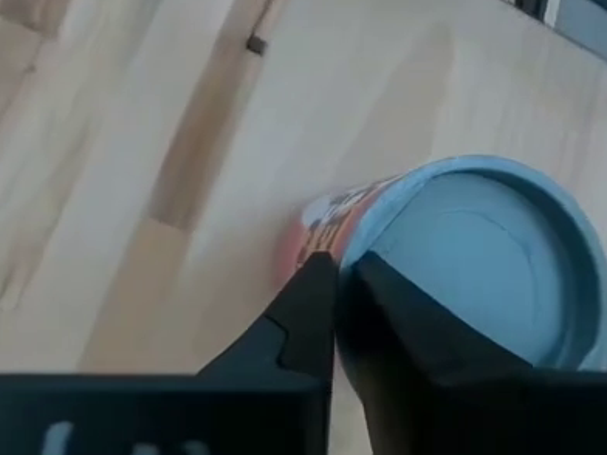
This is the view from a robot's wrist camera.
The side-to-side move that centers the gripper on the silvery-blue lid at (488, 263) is 0.04 m right.
